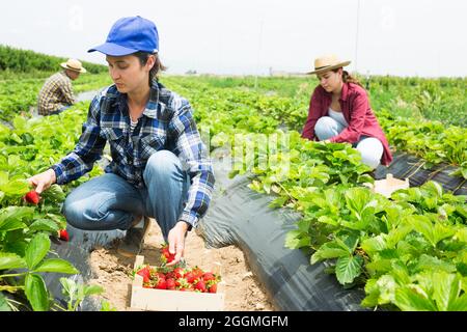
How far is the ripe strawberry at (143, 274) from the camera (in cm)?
234.6
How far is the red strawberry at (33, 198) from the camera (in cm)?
221.1
